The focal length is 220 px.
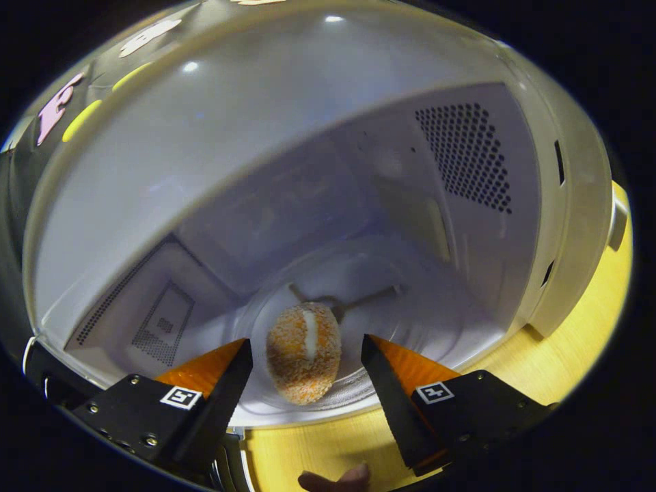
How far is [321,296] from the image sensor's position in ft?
0.86

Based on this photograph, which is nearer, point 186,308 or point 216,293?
point 186,308

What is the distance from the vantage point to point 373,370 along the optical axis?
0.12 metres

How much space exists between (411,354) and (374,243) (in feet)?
0.67

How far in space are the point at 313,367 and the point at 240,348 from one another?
5.7 cm

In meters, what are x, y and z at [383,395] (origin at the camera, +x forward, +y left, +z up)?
(0.090, -0.033, -0.092)

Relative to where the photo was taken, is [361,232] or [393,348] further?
[361,232]

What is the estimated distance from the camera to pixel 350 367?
0.16 metres

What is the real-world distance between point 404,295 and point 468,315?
2.82 inches

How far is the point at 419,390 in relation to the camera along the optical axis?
6.8 centimetres

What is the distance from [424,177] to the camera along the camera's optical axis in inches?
5.56

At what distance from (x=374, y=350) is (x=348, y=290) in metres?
0.13

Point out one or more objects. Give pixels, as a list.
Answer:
- glass turntable (385, 301)

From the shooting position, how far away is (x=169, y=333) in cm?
18.6

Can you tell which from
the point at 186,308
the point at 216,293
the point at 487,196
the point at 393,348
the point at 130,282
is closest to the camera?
the point at 487,196

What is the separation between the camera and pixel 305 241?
1.143 ft

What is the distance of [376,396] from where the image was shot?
0.13m

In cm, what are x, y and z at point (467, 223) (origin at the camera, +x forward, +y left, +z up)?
(12.1, -9.1, 1.7)
